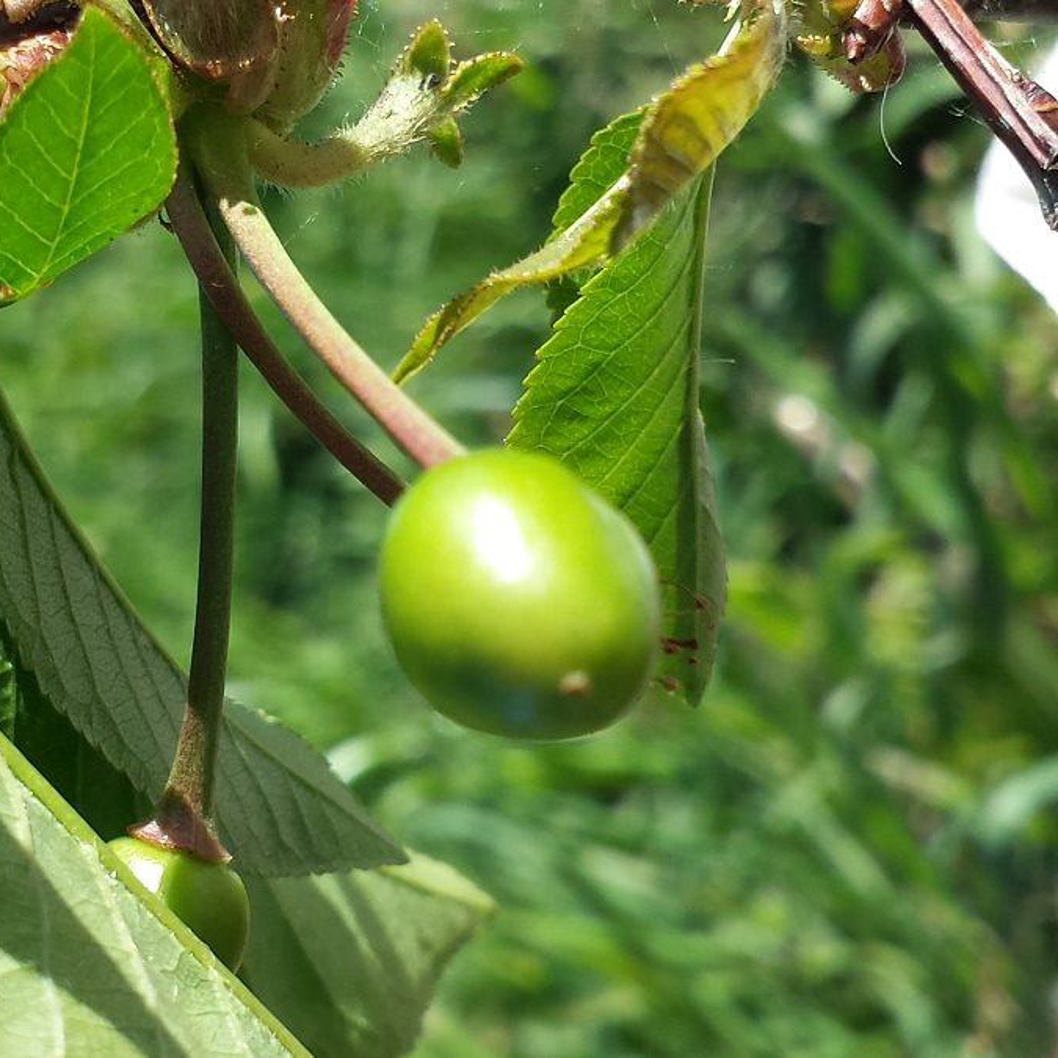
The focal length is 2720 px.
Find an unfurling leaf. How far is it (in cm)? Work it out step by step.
Position in the image: (640, 406)
Edges: (602, 134), (692, 698)
Apparent size = √((692 - 602)² + (698 - 134)²) = 571 px
Actual size ≈ 2.9 cm
Depth = focal length × actual size / apparent size = 2720 × 2.9 / 571 = 13.8 cm
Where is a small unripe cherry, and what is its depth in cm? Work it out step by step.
Position in the image: (518, 597)
Edges: (420, 478), (618, 717)
Apparent size = √((618 - 420)² + (717 - 478)²) = 310 px
Actual size ≈ 1.2 cm
Depth = focal length × actual size / apparent size = 2720 × 1.2 / 310 = 10.5 cm
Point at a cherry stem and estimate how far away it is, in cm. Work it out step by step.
Position in the image: (210, 612)
Edges: (192, 851), (206, 292)
Apparent size = √((206 - 192)² + (851 - 292)²) = 559 px
Actual size ≈ 2.6 cm
Depth = focal length × actual size / apparent size = 2720 × 2.6 / 559 = 12.7 cm
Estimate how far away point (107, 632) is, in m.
0.14
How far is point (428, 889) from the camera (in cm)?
16.8
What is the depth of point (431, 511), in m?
0.11
